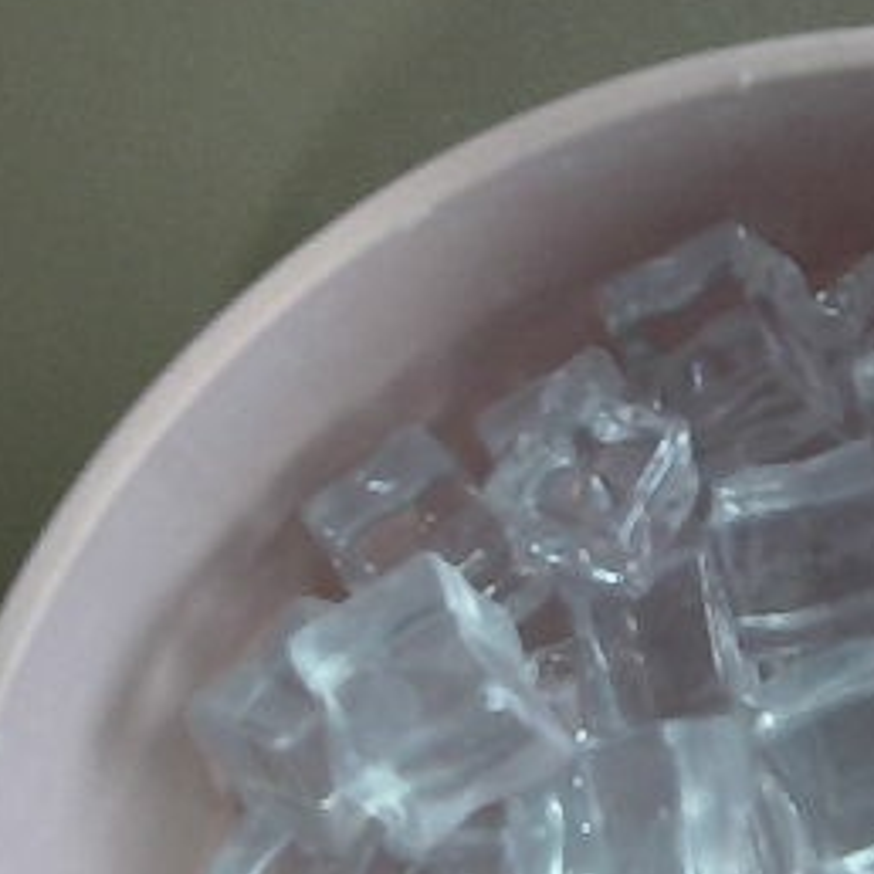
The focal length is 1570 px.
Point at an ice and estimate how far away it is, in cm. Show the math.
Pixel: (418, 675)
Edge pixels: (356, 590), (483, 806)
Apparent size = sqrt((483 - 356)^2 + (806 - 590)^2) = 251 px
Actual size ≈ 2.9 cm
Depth = focal length * actual size / apparent size = 1570 * 2.9 / 251 = 18.1 cm
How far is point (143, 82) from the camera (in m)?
0.235
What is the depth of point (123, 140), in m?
0.236
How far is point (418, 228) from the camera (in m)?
0.144
